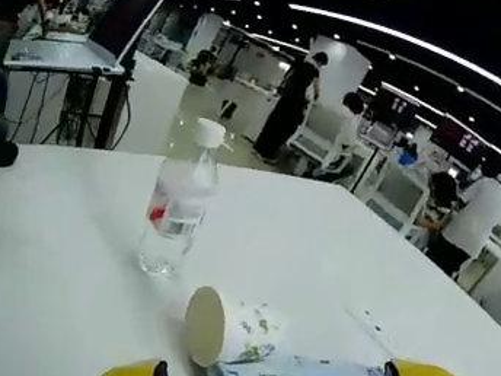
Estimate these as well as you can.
Before I go further, how long is the paper cup? Give it in millimeters. Answer: 87 millimetres
How distant is the bottle at pixel 187,182 from the laptop at pixel 99,51? Give it in millimeters. Answer: 573 millimetres
